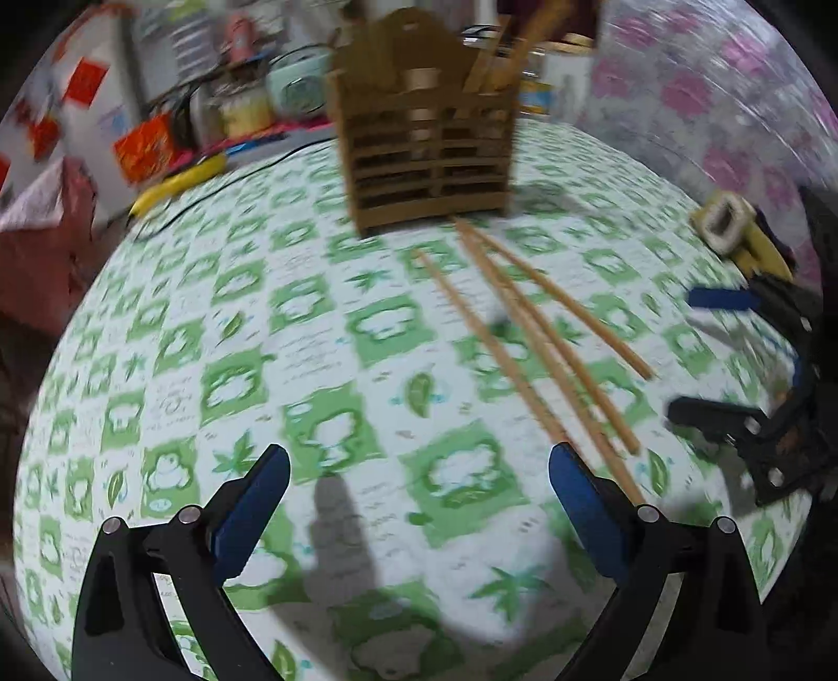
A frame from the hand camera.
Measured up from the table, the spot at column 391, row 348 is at 0 mm.
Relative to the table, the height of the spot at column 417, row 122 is 88 mm.
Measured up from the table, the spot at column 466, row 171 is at 43 mm.
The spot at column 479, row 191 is 24 mm above the table.
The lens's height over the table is 130 mm.
